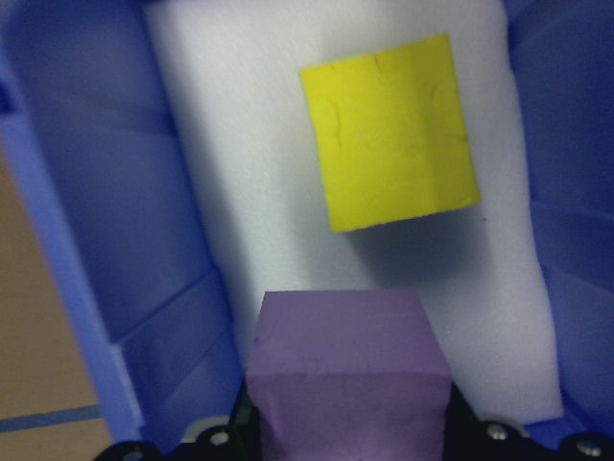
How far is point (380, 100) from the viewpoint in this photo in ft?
0.542

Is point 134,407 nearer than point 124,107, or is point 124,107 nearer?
point 134,407

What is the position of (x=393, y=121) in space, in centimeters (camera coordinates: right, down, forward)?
(3.1, -4.1, 16.6)

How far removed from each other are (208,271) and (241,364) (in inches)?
2.35

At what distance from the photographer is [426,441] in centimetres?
12.7

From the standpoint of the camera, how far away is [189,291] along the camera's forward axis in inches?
8.18

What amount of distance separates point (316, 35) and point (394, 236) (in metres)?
0.110

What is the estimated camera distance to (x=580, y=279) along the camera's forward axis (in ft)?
0.628

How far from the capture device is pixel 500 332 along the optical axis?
0.779ft

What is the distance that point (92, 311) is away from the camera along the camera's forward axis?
0.480 feet

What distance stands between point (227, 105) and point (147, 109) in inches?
1.62

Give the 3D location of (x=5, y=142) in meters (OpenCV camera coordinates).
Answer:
(-0.093, -0.027, 0.135)

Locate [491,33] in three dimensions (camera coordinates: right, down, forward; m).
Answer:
(0.087, -0.095, 0.213)

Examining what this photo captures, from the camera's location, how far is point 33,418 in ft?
1.030

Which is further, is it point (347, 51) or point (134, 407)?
point (347, 51)

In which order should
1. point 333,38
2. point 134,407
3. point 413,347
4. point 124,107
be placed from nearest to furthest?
point 413,347
point 134,407
point 124,107
point 333,38

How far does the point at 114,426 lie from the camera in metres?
0.155

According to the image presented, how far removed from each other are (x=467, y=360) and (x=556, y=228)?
8.6cm

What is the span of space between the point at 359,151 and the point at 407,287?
0.322 feet

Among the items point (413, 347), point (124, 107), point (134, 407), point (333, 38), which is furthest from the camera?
point (333, 38)

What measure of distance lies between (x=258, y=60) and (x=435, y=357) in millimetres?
170

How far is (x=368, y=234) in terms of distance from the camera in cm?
23.6
